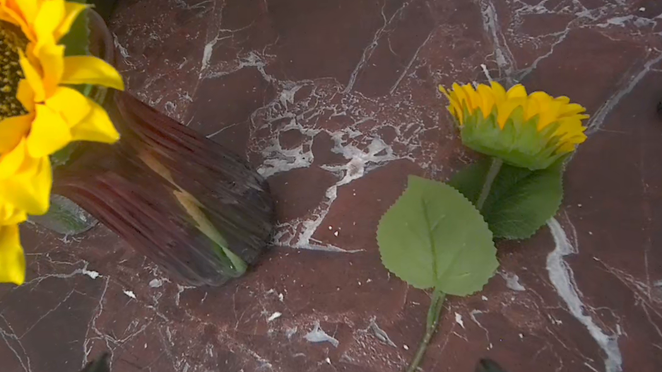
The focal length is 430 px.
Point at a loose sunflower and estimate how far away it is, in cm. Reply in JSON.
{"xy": [514, 123], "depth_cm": 27.6}
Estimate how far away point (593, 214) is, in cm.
28.9
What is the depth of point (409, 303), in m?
0.307
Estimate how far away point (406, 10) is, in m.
0.412
